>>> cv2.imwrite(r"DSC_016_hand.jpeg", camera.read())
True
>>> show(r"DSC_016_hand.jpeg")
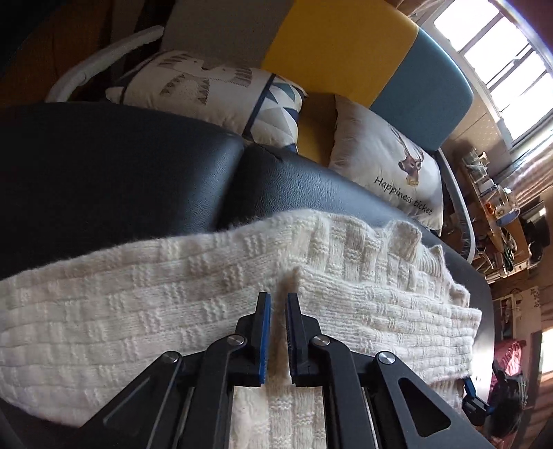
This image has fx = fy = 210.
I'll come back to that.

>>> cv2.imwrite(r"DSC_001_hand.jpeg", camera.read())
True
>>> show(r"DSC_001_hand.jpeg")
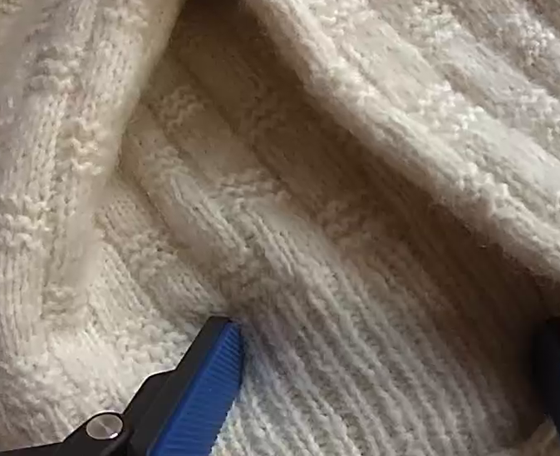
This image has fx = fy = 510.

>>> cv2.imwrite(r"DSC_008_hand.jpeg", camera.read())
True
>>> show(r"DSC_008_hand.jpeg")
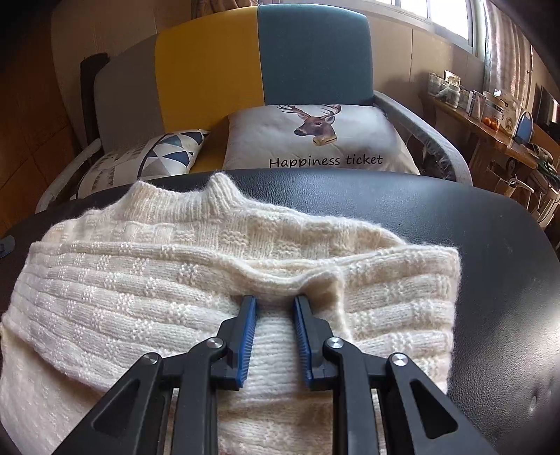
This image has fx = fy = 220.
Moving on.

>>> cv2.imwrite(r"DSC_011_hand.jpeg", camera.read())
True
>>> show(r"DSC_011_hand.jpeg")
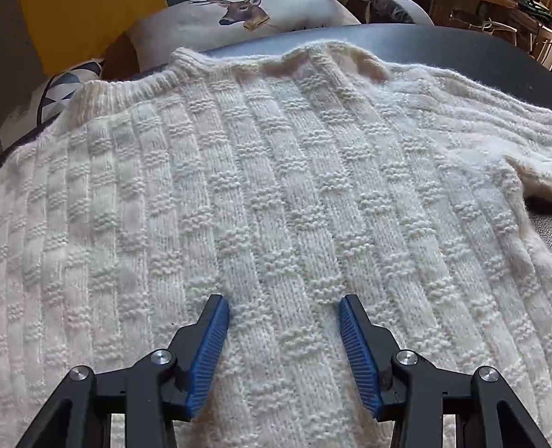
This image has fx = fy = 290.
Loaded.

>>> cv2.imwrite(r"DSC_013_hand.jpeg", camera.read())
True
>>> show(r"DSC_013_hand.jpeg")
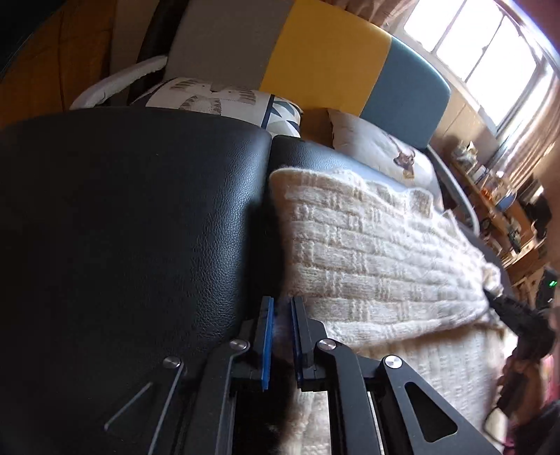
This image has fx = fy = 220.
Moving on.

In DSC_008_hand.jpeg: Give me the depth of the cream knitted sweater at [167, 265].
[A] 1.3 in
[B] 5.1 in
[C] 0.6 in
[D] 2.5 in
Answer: [B]
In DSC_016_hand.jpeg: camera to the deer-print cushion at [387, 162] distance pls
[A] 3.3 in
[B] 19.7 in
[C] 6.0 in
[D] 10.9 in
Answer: [B]
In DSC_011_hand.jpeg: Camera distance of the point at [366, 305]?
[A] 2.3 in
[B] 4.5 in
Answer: [B]
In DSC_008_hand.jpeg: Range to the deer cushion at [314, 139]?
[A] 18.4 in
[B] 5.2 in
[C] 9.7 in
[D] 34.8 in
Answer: [A]
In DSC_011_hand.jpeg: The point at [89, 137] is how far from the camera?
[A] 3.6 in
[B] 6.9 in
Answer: [B]
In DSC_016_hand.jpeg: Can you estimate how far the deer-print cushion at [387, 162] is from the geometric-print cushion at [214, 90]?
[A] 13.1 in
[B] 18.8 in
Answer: [B]
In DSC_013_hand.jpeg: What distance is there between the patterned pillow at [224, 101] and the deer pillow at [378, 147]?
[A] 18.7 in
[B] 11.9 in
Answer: [A]
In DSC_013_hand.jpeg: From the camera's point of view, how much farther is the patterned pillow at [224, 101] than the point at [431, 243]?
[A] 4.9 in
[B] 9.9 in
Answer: [B]
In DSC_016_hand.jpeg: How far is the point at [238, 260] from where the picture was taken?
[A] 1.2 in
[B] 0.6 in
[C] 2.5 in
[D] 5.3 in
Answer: [D]
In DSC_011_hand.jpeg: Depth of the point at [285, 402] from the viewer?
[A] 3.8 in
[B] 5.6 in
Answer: [A]
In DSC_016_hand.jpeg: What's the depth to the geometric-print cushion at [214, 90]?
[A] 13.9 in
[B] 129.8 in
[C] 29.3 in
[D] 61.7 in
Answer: [A]
